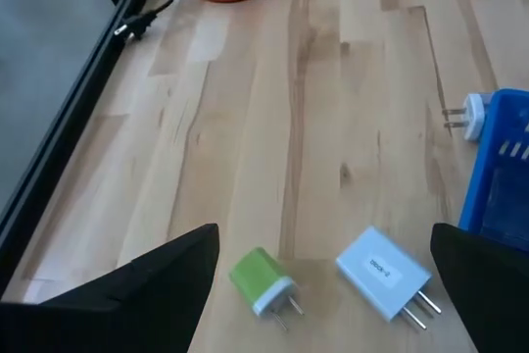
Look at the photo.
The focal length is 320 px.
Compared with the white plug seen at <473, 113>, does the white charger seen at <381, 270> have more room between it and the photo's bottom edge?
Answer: No
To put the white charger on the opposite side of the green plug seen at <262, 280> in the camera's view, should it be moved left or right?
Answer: Left
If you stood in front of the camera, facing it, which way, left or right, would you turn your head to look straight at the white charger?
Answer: Left
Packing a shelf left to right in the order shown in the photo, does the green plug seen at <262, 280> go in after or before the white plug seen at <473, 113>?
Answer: Before
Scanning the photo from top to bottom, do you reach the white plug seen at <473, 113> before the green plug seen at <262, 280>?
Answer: Yes
